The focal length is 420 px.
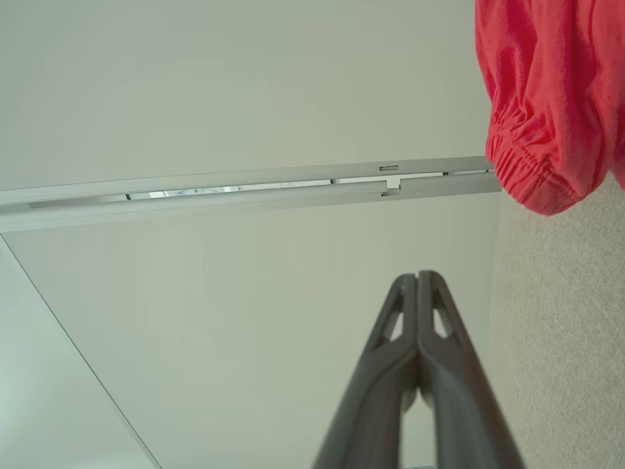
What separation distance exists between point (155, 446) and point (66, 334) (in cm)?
46.5

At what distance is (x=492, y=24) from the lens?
0.180m

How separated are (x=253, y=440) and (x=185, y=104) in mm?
947

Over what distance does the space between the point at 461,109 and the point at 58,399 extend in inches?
47.13

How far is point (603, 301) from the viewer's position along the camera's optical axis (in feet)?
0.687

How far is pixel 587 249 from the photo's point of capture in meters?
0.226

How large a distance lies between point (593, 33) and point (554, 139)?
35mm

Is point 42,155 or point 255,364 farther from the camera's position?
point 255,364

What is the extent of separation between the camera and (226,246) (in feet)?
2.965

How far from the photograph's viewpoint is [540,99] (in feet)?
0.479

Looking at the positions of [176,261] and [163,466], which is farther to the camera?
[163,466]

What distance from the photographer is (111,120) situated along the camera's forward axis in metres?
0.809

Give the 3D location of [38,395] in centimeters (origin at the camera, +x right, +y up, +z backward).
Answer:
(-67.5, -40.5, -118.5)

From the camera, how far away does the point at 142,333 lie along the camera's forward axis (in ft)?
3.474

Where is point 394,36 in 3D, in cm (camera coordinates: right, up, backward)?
(12.9, 31.2, -66.1)

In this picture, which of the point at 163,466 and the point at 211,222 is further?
the point at 163,466

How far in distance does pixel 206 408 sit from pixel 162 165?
68.8 cm

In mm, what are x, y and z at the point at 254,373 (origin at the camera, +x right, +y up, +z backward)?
(-139, -347, -1095)

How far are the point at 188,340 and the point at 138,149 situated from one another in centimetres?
45.6

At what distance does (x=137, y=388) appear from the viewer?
46.24 inches

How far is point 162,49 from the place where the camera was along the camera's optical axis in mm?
731

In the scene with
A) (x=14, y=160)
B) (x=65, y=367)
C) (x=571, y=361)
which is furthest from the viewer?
(x=65, y=367)

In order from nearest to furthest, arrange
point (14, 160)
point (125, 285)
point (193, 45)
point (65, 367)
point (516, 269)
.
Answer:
point (516, 269) → point (193, 45) → point (14, 160) → point (125, 285) → point (65, 367)
